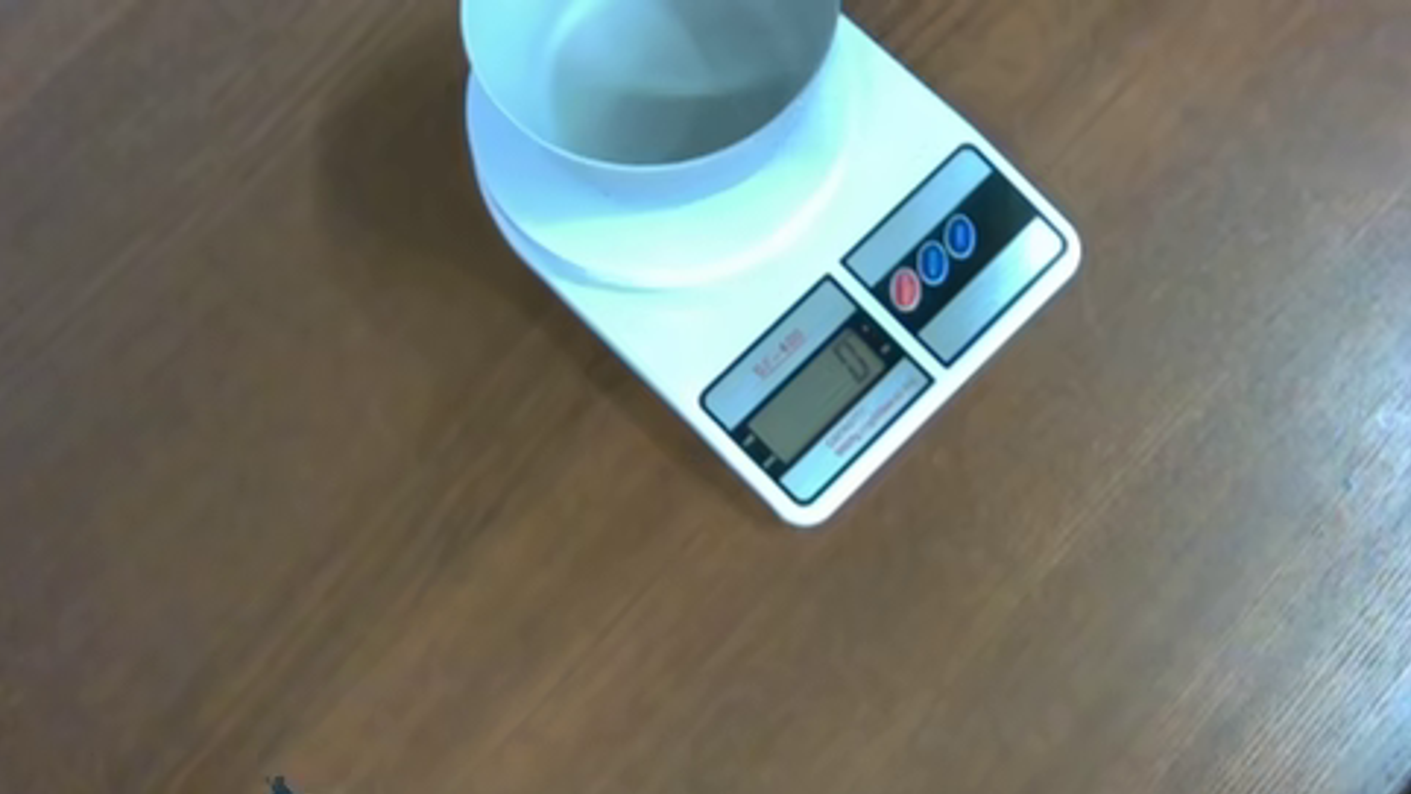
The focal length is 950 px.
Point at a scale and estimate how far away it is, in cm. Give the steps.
Location: (809, 297)
Edges: (610, 342), (893, 59)
Apparent span = sqrt((893 - 610)^2 + (342 - 59)^2) = 400 px
Physical span ≈ 15.2 cm
Depth = focal length * physical span / apparent span = 950 * 15.2 / 400 = 36.1 cm
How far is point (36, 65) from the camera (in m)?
0.398
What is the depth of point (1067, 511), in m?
0.351
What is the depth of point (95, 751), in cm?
34.8
